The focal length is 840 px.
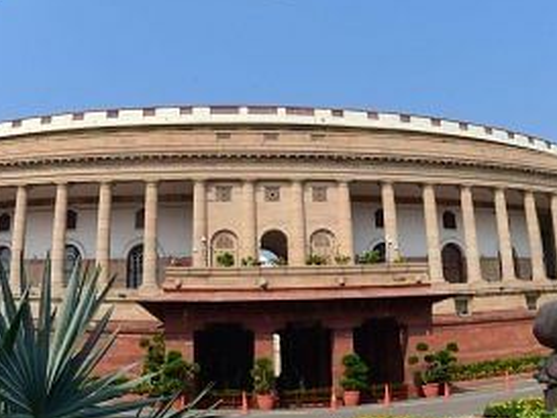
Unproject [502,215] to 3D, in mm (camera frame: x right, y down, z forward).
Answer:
(11748, 300, 43876)

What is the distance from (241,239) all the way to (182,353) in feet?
49.1

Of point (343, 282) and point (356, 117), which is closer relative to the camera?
point (343, 282)

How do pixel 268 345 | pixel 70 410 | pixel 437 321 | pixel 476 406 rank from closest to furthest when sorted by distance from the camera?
1. pixel 70 410
2. pixel 476 406
3. pixel 268 345
4. pixel 437 321

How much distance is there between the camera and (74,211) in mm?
43002

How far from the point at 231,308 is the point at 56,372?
22.0 meters

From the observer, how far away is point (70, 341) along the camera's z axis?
15.9 ft

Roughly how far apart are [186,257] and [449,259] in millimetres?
14014

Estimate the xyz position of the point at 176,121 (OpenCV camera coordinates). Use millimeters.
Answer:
(-5144, -4438, 41988)

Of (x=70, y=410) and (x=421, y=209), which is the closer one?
(x=70, y=410)

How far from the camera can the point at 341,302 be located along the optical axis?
26.9 metres

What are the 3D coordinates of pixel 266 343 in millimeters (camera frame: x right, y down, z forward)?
(-385, 4233, 26664)

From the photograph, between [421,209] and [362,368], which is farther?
[421,209]

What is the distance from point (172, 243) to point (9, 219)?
9283 mm

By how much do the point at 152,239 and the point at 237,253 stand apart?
4.17m

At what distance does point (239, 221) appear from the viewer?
131ft

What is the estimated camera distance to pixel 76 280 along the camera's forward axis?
5160 millimetres

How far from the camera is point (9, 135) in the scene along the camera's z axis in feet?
141

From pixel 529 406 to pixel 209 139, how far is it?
26886mm

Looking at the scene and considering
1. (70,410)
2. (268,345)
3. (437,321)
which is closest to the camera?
(70,410)

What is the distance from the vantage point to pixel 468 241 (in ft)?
140

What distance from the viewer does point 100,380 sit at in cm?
516

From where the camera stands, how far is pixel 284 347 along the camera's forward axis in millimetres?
28095
